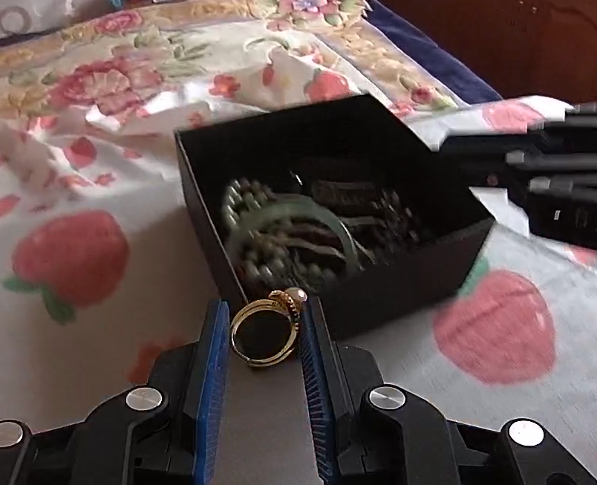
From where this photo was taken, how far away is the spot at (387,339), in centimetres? 22.4
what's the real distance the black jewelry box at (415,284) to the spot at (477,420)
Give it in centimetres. 7.4
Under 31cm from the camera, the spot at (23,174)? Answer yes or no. No.
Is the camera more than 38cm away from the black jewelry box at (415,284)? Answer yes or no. No.
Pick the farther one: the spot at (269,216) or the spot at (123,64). spot at (123,64)
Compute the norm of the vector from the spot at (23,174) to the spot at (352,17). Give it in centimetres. 94.2
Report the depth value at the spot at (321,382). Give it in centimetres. 8.7
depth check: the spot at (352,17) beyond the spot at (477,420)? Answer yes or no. Yes.
